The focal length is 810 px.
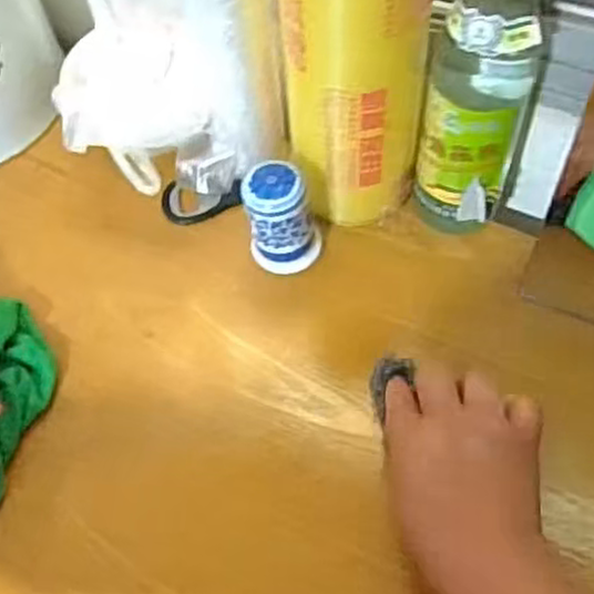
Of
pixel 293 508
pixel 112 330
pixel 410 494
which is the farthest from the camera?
pixel 112 330

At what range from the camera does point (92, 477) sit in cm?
53.3

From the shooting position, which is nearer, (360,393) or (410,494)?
(410,494)

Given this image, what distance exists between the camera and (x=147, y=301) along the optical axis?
600 millimetres

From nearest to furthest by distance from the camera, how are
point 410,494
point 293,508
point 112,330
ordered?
point 410,494 < point 293,508 < point 112,330

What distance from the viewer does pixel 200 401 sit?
56.2 centimetres

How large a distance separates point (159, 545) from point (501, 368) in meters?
0.26

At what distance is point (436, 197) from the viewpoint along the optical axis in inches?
23.09

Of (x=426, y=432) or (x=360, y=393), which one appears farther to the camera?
(x=360, y=393)

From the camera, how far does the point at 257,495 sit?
20.87 inches

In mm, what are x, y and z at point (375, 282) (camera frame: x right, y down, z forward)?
(57, -11, 604)

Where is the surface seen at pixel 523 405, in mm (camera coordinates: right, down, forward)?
(133, 63, 488)

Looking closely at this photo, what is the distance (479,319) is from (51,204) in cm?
34.3

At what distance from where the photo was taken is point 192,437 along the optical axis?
0.55 meters

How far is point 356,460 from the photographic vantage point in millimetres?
541

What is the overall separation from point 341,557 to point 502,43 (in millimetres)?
325

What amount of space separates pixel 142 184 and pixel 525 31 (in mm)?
287

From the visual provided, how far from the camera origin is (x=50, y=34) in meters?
0.67

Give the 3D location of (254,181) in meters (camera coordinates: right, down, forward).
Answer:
(-0.029, -0.078, 0.547)

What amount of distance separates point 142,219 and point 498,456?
12.90 inches

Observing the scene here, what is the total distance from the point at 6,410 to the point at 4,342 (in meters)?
0.05

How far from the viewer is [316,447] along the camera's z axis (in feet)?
1.79

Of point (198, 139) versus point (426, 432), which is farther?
point (198, 139)
